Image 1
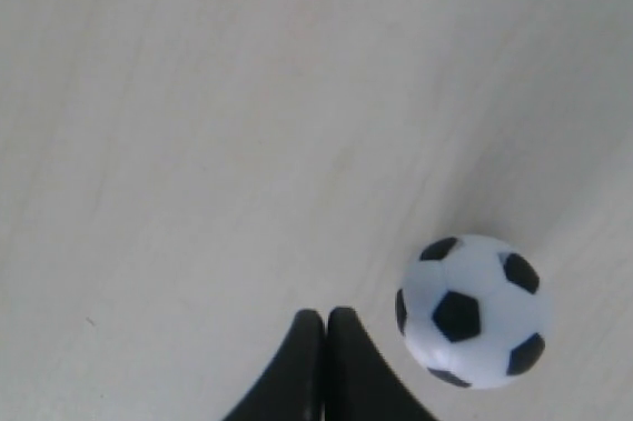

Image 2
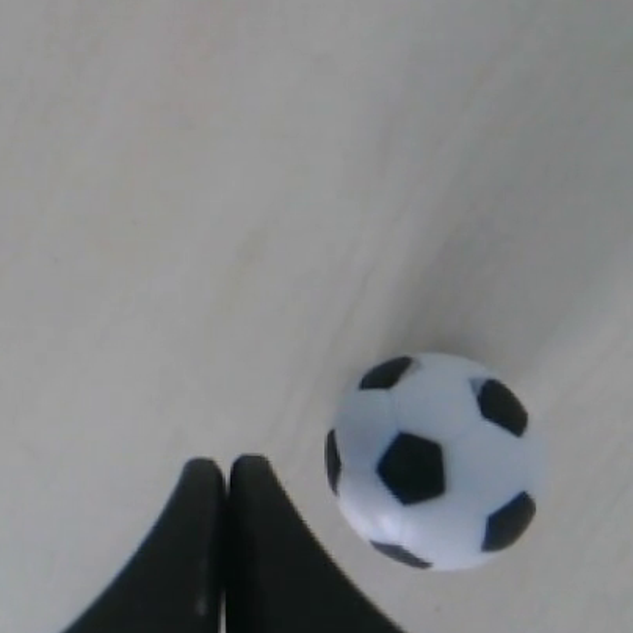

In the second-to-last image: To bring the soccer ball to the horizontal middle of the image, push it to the left.
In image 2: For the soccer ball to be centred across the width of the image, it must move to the left.
